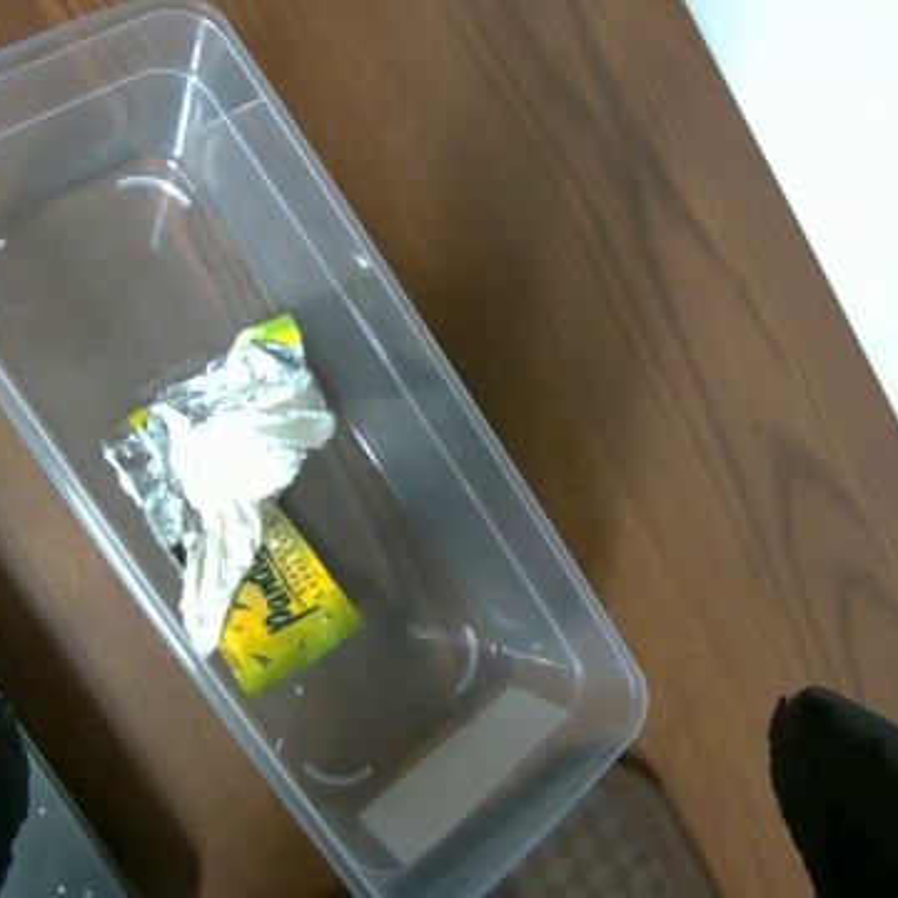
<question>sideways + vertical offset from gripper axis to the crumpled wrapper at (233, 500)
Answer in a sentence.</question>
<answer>You'd move 60 mm to the left and 83 mm down.</answer>
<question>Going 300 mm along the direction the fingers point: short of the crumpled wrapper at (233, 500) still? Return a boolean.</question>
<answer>False</answer>
